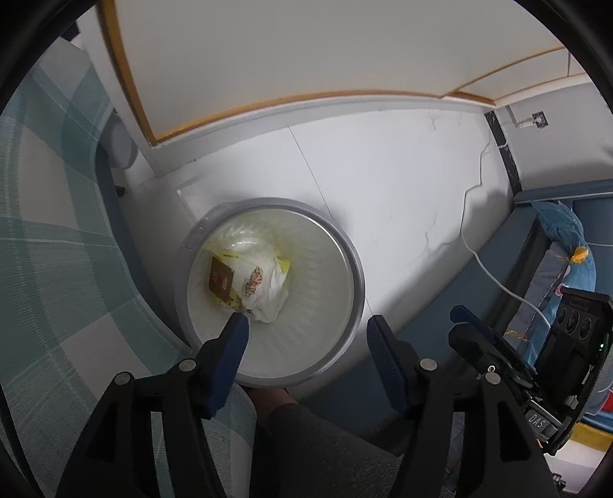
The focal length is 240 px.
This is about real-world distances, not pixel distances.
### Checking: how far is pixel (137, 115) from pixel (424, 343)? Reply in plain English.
A string stretched from pixel (137, 115) to pixel (424, 343) would measure 63.3 cm.

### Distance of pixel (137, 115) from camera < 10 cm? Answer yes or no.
No.

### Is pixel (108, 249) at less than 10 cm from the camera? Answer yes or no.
No.

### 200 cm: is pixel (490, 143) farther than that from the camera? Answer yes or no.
No.

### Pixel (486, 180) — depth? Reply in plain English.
The distance from the camera to pixel (486, 180) comes out to 77.8 cm.

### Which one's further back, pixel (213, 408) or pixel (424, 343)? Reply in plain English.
Comparing pixel (424, 343) and pixel (213, 408), the more distant object is pixel (424, 343).

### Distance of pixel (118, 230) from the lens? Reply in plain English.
The distance from the camera to pixel (118, 230) is 22.0 cm.

